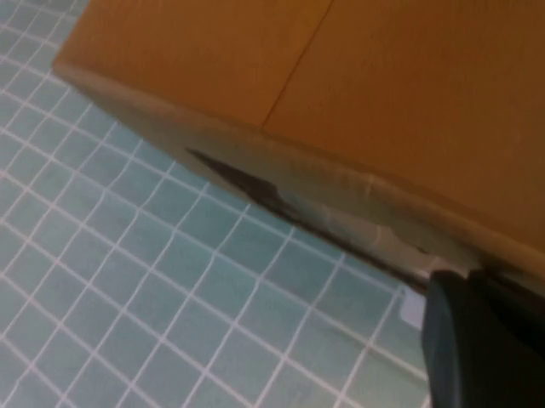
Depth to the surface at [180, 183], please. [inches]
19.3 in
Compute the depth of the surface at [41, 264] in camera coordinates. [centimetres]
49.2 cm
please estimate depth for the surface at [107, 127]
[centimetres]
55.5 cm
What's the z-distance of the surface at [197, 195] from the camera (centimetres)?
47.6 cm
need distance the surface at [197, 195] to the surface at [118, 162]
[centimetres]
10.7 cm
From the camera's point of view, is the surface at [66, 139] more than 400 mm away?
yes
